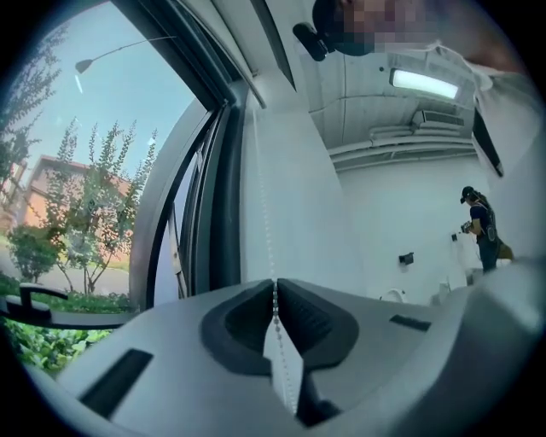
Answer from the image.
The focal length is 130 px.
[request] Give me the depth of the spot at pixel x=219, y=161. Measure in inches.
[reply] 12.4 in
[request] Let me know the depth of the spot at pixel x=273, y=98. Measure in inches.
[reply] 16.7 in
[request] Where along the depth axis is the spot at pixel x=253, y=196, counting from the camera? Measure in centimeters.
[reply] 29.8 cm
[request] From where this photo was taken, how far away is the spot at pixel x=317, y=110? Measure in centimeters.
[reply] 121.0 cm
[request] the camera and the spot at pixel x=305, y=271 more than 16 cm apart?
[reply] yes
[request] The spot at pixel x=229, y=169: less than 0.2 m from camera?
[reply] no
